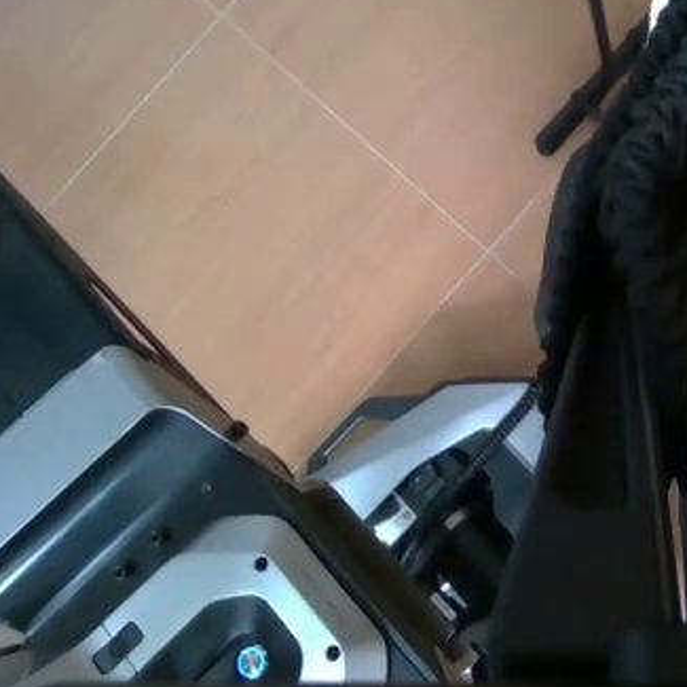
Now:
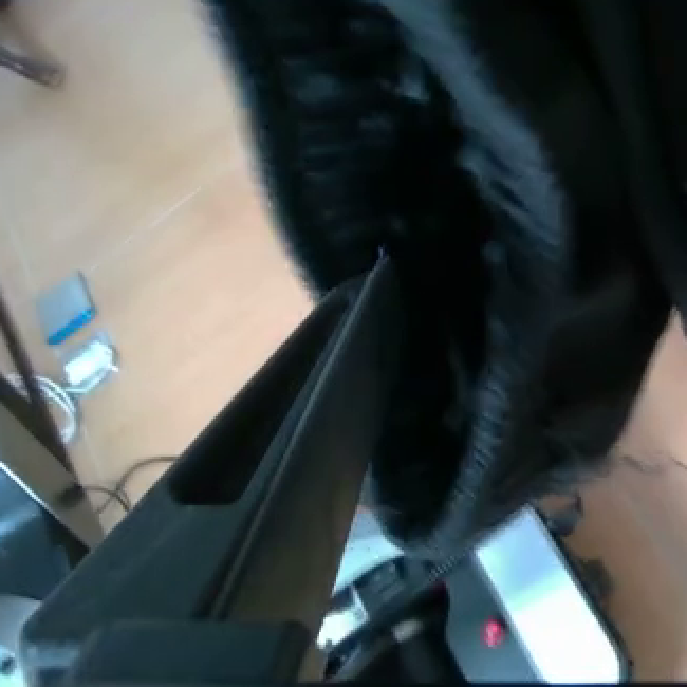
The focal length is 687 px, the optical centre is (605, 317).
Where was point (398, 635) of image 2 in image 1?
[449, 525]
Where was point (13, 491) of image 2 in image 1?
[199, 434]
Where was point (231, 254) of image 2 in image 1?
[164, 205]
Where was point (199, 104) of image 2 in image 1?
[76, 46]
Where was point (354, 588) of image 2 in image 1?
[396, 493]
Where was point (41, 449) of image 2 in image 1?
[193, 393]
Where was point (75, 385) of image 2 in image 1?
hidden
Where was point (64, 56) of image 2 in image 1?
out of view
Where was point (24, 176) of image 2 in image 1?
out of view
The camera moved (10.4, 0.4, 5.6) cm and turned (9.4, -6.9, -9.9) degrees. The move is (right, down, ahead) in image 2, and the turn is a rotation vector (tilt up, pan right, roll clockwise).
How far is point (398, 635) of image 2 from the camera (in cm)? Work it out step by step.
In image 1: (449, 525)
Lens distortion: small
Corrected for the turn = (449, 525) rotated by (-9.4, 6.9, 9.9) degrees = (483, 624)
Disparity in x = 483 − 398 = 85 px
Pixels from centre = 483 − 605 = -122 px
Depth = (focal length × move right − pixels from centre × move ahead) / disparity = (687 × 10.4 − (-122) × 5.6) / 85 = (7144.8 − (-683.2)) / 85 = 7828 / 85 = 92.1 cm
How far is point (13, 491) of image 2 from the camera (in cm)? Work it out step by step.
In image 1: (199, 434)
Lens distortion: too large to triangulate
Depth ≈ 33.8 cm
